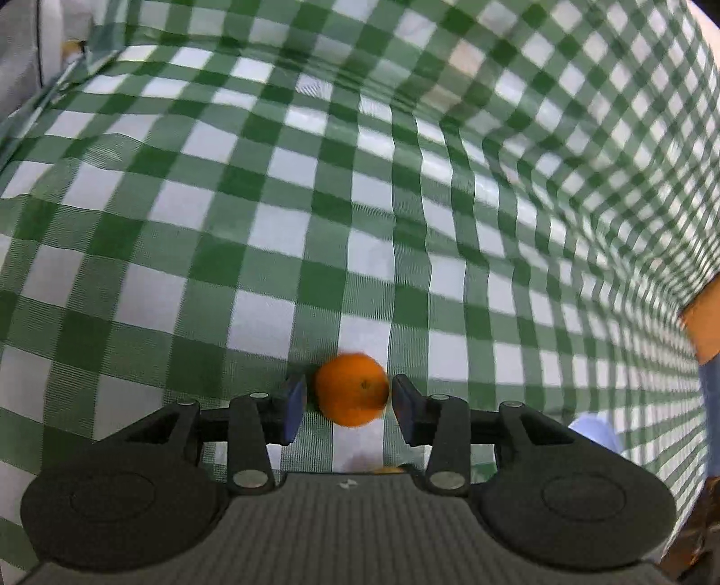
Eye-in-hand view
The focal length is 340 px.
[request] Please tell me whether the spot at pixel column 633, row 245 or the spot at pixel column 608, row 487 is farther from the camera. Reply in plain English.
[reply] Of the spot at pixel column 633, row 245 and the spot at pixel column 608, row 487, the one farther from the camera is the spot at pixel column 633, row 245.
[request] between the spot at pixel column 538, row 257 and the spot at pixel column 451, row 220 which is further from camera
Reply in plain English.
[reply] Measured from the camera, the farther of the spot at pixel column 538, row 257 and the spot at pixel column 451, row 220 is the spot at pixel column 538, row 257.
[request] what depth is the spot at pixel column 597, row 163 at
Reply in plain English.
[reply] The spot at pixel column 597, row 163 lies at roughly 341 millimeters from the camera.
